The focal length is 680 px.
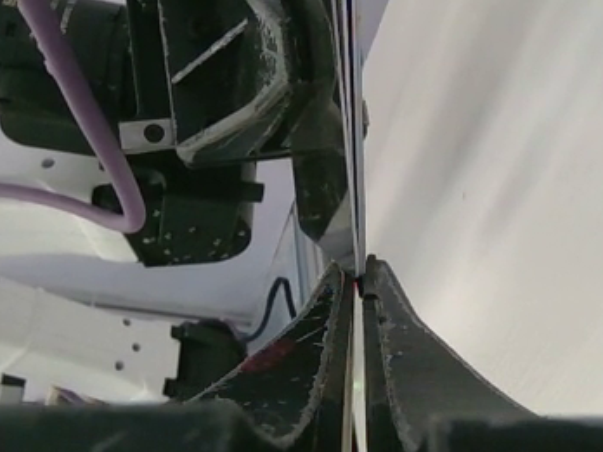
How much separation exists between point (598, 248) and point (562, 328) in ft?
0.134

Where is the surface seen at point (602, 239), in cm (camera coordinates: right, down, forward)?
(12.7, 0.6, 27.5)

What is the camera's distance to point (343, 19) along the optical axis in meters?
0.140

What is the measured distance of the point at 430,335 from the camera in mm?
100

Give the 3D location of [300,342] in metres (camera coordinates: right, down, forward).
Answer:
(0.000, 0.016, 0.098)

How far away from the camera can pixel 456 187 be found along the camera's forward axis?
42.3cm

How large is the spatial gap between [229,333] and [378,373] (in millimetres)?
532

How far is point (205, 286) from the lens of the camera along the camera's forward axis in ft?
3.121

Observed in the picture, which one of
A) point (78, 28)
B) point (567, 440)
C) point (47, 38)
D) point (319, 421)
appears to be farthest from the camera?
point (78, 28)

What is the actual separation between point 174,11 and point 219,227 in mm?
159

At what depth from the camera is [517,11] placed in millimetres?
381

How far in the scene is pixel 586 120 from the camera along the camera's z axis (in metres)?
0.298

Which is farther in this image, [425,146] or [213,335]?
[213,335]

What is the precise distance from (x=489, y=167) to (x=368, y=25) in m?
0.361

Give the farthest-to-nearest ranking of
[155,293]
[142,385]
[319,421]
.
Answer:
1. [155,293]
2. [142,385]
3. [319,421]

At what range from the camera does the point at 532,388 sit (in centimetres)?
30.9

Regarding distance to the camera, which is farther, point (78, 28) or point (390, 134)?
point (390, 134)

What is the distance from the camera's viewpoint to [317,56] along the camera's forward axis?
0.523ft

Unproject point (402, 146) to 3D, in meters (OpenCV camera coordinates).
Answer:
(0.081, -0.063, 0.533)

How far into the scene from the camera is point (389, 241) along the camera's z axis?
20.85 inches

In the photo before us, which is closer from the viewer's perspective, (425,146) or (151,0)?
(151,0)

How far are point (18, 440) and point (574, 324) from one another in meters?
0.285

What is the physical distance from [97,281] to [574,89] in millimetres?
738
